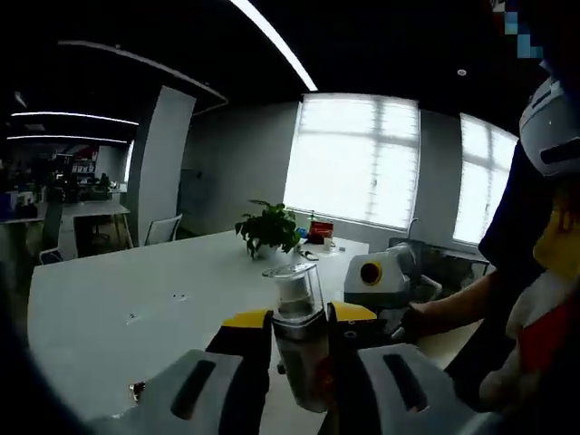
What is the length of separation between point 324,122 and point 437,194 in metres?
1.85

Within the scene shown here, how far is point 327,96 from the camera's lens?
244.3cm

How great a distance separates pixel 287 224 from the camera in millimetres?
1145

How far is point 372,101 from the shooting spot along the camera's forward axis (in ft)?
7.32

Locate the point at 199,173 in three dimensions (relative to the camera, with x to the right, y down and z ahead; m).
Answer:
(-1.803, -0.832, 3.273)

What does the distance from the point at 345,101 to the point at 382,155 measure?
38.11 inches

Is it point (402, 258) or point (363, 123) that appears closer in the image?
point (402, 258)

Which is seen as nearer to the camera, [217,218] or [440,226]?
[440,226]

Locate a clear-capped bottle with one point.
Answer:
[297, 334]

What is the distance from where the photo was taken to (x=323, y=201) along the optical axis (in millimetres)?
2629

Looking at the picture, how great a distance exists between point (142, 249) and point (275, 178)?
217.1cm

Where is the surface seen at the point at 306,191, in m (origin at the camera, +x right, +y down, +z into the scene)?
(0.171, -0.363, 2.701)

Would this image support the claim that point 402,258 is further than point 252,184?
No

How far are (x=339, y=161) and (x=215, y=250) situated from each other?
200.9 cm

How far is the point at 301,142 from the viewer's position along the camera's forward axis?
2.67 metres

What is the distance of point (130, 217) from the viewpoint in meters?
2.21

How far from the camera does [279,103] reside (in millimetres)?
2712

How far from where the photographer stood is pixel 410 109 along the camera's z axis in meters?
2.03

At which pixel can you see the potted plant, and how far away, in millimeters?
(265, 227), 1071 millimeters

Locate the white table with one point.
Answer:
(136, 289)
